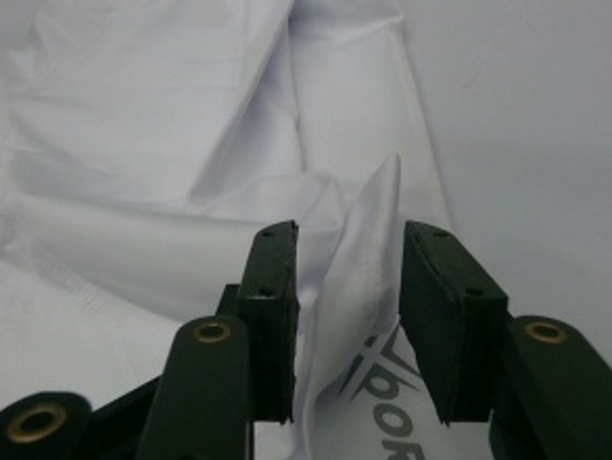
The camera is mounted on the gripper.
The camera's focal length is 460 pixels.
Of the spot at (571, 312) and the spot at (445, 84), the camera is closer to the spot at (571, 312).
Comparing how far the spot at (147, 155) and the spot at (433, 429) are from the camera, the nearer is the spot at (433, 429).
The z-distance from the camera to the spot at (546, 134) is 166 millimeters.
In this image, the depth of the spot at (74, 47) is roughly 247 millimeters.
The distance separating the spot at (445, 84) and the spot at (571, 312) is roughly 105 millimeters.
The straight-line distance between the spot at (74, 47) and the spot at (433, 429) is 255 millimeters.
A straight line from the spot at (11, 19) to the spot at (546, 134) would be 311 millimeters long.
